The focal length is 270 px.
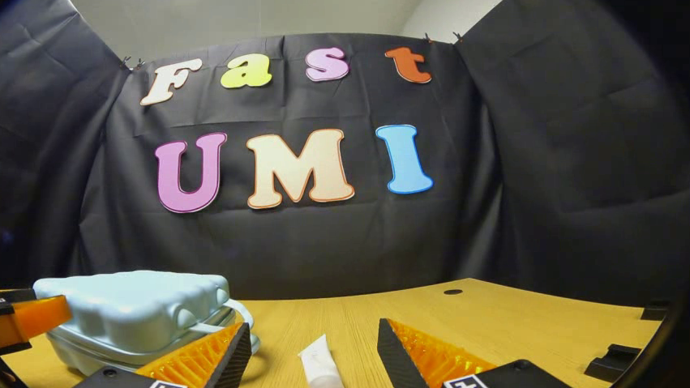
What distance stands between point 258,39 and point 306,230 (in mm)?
1275

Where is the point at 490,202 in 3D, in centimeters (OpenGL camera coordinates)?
(65.5, -2.8, -104.3)

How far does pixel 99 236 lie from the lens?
73.2 cm

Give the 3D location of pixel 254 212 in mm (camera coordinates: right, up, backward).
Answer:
(-324, -73, -891)

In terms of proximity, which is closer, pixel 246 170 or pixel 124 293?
pixel 124 293

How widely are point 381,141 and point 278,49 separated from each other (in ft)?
2.727

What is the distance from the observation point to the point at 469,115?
1.136 m

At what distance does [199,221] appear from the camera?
84.8cm

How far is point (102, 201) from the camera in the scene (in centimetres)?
77.4

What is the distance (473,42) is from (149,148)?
1.839 metres

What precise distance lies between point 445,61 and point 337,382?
1659 mm

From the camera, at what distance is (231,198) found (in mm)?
891

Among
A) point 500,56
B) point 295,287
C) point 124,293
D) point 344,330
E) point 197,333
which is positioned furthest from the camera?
point 500,56

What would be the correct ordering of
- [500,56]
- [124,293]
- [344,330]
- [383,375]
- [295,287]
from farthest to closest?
[500,56]
[295,287]
[344,330]
[383,375]
[124,293]

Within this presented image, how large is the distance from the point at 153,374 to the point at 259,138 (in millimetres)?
1024

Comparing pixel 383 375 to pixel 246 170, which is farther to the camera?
pixel 246 170

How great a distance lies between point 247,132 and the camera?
984 mm

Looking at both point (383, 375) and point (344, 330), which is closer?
point (383, 375)

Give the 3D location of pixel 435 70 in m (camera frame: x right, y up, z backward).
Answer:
(0.516, 0.776, -1.237)

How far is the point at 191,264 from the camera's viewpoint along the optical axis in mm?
804

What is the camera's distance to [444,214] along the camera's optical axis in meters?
0.966

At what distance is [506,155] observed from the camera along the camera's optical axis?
105.7 cm

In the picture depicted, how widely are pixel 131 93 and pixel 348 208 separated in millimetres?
1305
